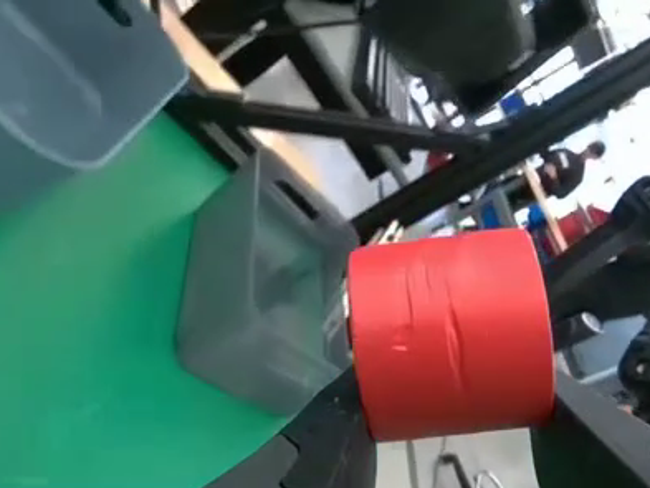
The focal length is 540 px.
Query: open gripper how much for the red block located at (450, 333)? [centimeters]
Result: 3.1
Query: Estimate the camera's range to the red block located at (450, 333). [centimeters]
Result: 8.3
